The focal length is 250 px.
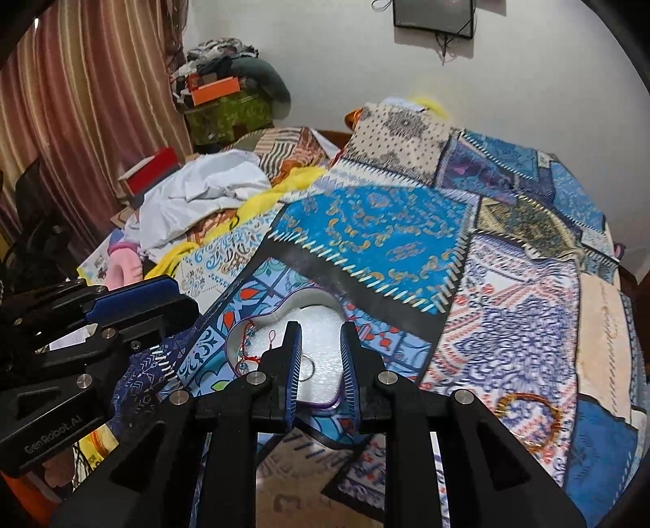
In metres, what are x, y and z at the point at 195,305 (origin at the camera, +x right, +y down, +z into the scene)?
(-0.059, 0.018, 0.112)

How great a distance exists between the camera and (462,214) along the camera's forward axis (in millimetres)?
341

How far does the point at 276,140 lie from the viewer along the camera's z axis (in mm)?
925

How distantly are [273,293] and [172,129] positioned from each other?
1.666 m

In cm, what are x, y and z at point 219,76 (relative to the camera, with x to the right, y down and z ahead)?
(-55.1, -109.3, 104.1)

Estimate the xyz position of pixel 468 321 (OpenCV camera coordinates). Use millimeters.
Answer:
(145, 50, 205)

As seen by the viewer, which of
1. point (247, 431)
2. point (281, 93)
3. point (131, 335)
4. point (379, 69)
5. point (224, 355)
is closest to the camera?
point (247, 431)

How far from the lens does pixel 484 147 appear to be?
0.506 metres

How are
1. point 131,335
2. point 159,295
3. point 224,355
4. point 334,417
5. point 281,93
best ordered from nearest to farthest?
point 131,335 < point 159,295 < point 334,417 < point 224,355 < point 281,93

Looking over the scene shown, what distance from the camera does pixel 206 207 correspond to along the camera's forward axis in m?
0.597

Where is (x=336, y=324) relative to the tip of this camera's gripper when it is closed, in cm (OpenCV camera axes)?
(1.5, 0.7, 6.2)

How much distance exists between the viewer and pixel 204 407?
6.3 cm

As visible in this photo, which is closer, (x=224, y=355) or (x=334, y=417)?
(x=334, y=417)

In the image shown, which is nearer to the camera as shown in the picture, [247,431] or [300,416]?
[247,431]

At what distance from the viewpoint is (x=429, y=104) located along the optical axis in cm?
103.6

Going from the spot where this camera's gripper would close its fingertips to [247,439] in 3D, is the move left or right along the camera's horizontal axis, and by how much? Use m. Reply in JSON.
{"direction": "left", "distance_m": 0.019}

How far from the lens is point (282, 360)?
3.51 inches

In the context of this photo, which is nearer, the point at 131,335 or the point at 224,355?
the point at 131,335

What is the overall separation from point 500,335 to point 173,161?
122.5 centimetres

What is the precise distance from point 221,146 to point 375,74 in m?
1.019

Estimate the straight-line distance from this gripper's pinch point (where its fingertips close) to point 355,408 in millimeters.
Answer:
60

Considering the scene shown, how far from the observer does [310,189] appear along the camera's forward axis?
0.498m

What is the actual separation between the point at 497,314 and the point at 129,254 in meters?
0.716

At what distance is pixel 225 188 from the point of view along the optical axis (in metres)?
0.638

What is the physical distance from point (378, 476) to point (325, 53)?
165.6cm

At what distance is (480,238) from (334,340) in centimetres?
22.6

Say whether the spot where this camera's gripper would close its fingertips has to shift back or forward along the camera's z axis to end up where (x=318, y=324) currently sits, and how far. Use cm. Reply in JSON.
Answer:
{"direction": "forward", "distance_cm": 6.6}
